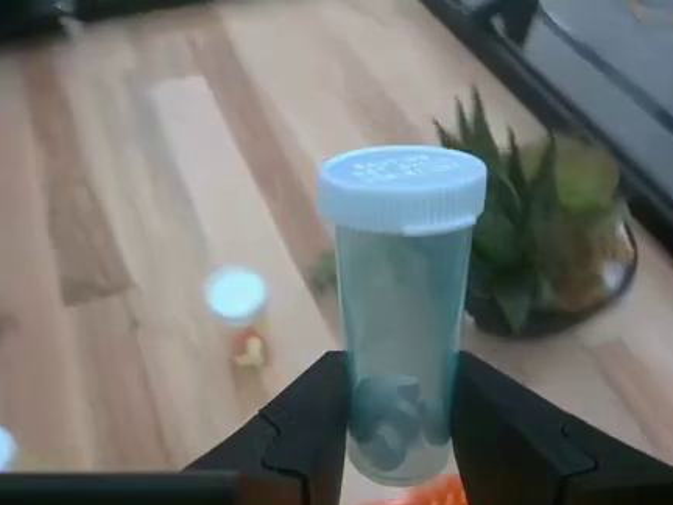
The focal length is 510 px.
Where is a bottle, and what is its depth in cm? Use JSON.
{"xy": [401, 200], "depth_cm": 7.2}
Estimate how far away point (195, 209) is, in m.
0.327
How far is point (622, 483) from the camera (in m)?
0.053
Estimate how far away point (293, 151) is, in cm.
36.2
